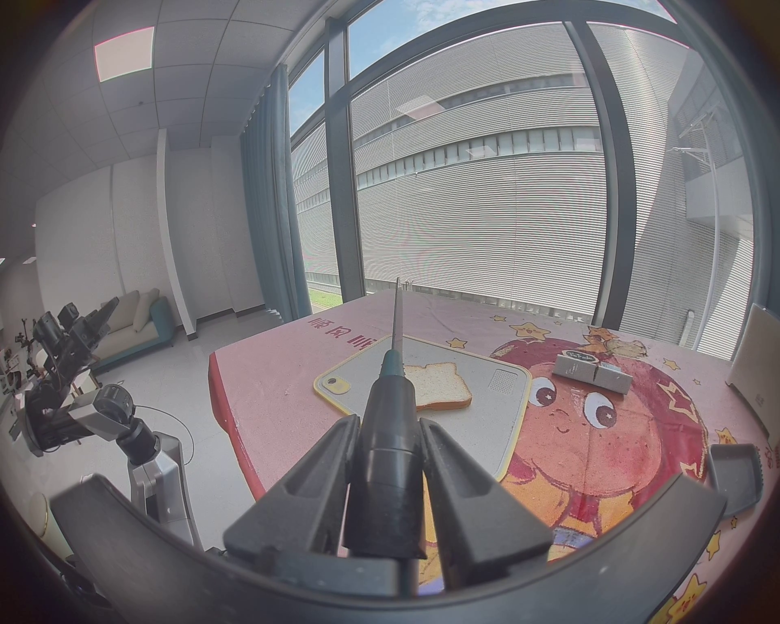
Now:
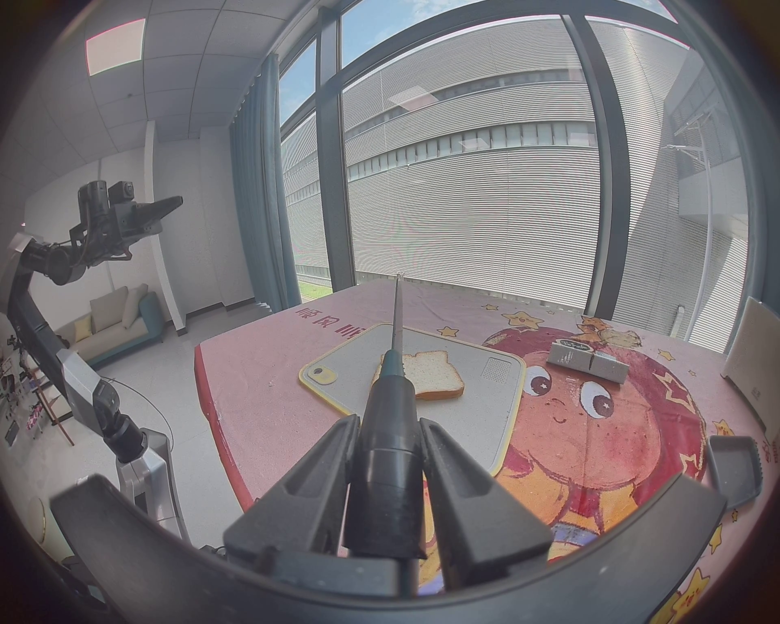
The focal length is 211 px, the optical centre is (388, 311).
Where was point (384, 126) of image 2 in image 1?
[392, 134]
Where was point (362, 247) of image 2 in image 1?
[372, 255]
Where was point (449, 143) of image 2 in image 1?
[456, 151]
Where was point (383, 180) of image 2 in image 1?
[392, 190]
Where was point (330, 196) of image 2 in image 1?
[340, 206]
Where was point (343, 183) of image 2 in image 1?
[352, 191]
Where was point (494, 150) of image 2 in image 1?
[501, 157]
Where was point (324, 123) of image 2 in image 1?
[333, 133]
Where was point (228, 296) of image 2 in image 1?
[238, 302]
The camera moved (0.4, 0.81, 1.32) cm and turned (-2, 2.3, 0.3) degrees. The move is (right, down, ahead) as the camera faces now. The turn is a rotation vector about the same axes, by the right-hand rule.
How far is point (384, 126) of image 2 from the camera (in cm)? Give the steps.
Match in image 1: (392, 134)
Lens distortion: too large to triangulate
Depth ≈ 91.4 cm
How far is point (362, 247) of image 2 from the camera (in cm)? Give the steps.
Match in image 1: (372, 255)
Lens distortion: small
Without the rotation = (372, 255) rotated by (2, -2.3, -0.3) degrees = (363, 247)
Disparity in x = 363 - 362 = 1 px, too small to triangulate
Depth ≈ 135.2 cm
